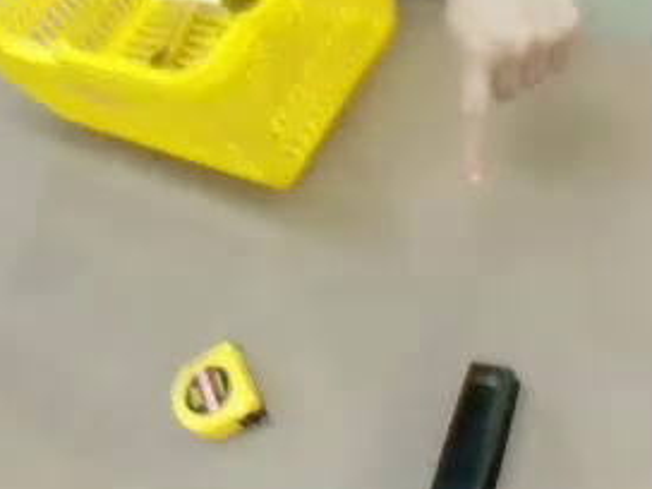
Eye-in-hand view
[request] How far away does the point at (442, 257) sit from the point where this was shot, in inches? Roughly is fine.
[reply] about 25 inches
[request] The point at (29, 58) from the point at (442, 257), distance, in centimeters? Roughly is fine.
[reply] about 33 centimeters
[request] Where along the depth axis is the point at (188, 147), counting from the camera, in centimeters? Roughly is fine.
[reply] about 70 centimeters
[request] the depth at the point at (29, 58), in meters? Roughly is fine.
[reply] about 0.61 meters
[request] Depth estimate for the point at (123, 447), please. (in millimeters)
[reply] about 629 millimeters
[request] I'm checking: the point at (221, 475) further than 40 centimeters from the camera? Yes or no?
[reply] yes
